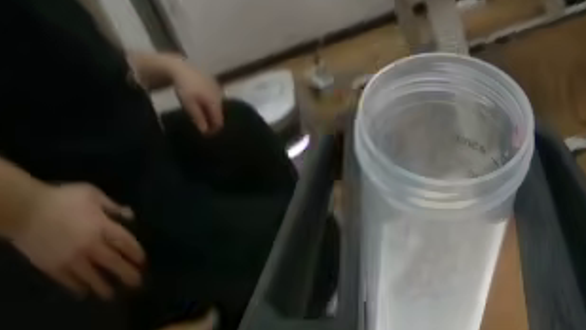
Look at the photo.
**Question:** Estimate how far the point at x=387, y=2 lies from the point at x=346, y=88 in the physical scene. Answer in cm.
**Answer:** Straight line: 72.3 cm.

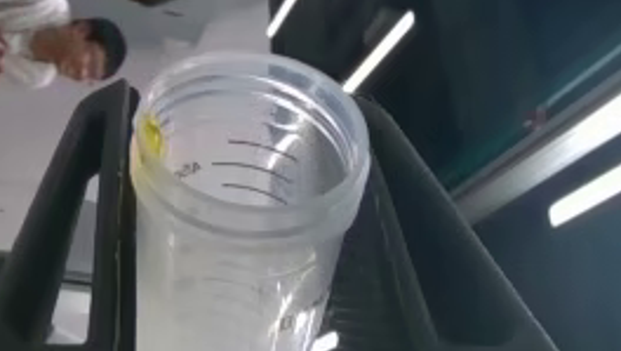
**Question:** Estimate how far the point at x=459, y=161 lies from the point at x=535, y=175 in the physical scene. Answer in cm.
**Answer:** Straight line: 41.1 cm.

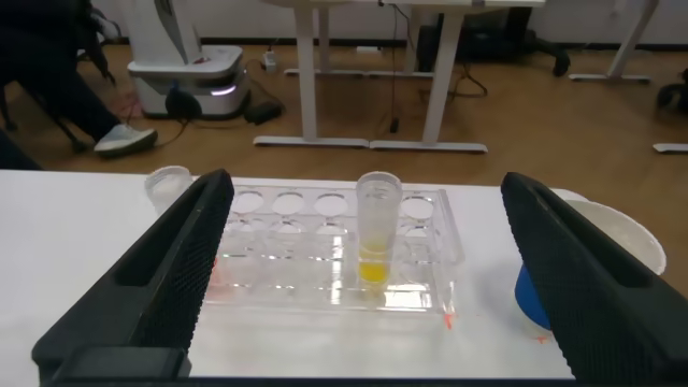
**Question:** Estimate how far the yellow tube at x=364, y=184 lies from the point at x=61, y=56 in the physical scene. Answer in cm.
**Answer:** Straight line: 190.5 cm.

